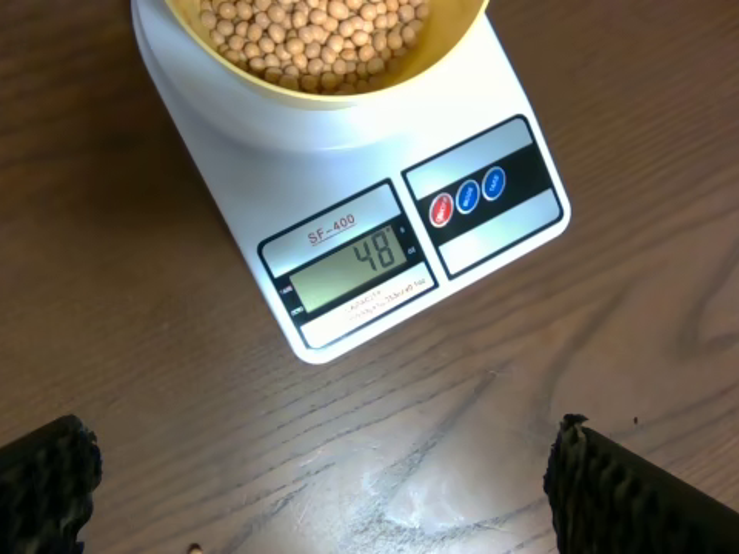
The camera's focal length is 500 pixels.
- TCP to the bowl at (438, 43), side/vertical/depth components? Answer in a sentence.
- The move that takes the tool tip to the bowl, in its own frame, is 1.6 in right, 2.7 in up and 5.1 in forward.
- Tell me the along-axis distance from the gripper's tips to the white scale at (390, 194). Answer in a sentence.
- Projected onto the approach axis, the distance from the fingertips to the white scale comes to 5.9 in.
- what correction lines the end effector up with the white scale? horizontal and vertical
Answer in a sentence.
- The end effector points straight at the white scale after shifting 1.1 in right and 0.2 in up.
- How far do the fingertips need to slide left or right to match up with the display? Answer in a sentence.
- The sideways correction needed to align the end effector with the display is 0.8 in right.
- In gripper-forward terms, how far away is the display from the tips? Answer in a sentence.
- For the fingertips to be even with the display, the arm must advance 5.4 in.
